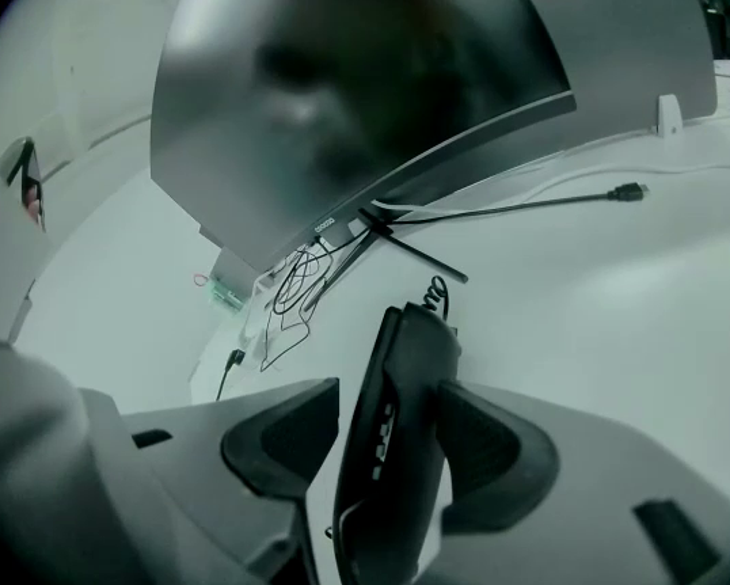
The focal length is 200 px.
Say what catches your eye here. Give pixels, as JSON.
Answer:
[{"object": "black plastic telephone handset", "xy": [407, 348]}, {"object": "curved dark monitor", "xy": [354, 90]}]

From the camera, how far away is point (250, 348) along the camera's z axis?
457mm

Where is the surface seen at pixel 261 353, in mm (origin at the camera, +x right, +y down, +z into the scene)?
(-228, 134, 423)

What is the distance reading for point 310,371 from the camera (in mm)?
292

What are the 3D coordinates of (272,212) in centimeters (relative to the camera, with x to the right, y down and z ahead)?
(-16.2, -13.6, 32.8)

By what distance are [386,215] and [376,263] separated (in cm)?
10.7

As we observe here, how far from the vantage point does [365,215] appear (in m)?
0.368

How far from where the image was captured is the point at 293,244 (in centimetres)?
37.5

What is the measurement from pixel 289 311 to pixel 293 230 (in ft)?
0.595

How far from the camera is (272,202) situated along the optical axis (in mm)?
312

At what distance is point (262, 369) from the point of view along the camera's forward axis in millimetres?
385

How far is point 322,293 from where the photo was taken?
15.11 inches

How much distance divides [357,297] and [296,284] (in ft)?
0.802

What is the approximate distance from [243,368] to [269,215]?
349 mm

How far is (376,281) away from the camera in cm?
30.8
